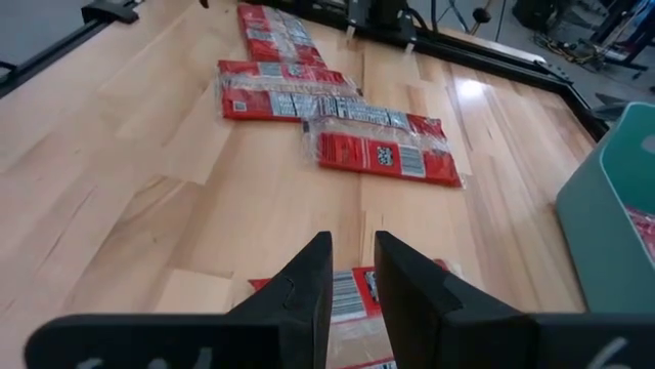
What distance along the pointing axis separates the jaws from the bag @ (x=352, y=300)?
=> Still 0.092 m.
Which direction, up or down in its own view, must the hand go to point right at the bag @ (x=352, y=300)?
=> It's down.
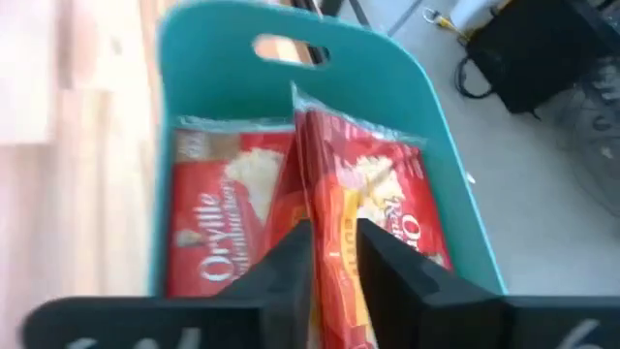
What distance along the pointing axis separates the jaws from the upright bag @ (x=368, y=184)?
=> Still 0.066 m.
